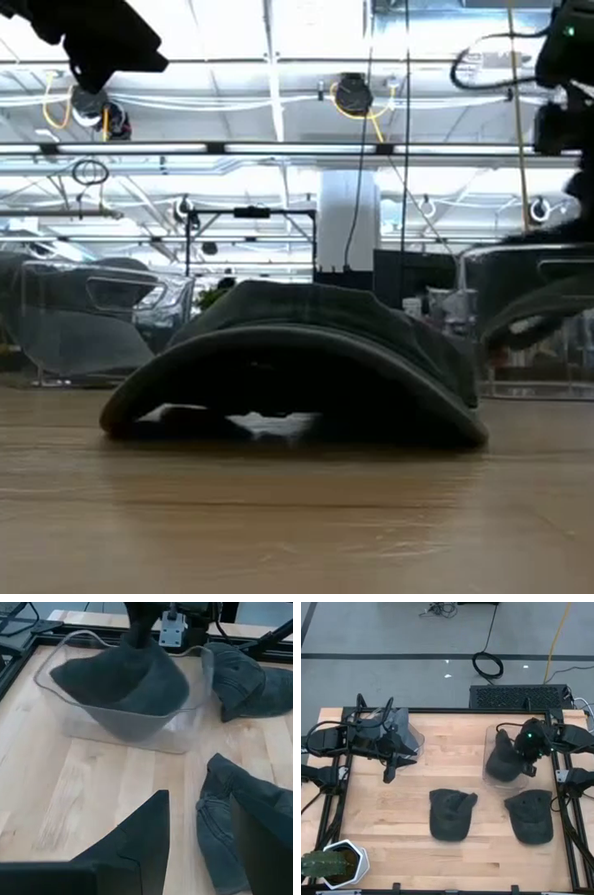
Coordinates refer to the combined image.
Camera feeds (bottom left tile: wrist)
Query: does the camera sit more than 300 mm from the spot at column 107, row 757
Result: yep
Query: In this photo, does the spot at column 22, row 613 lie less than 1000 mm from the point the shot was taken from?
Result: nope
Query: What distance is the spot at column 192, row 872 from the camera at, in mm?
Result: 336 mm
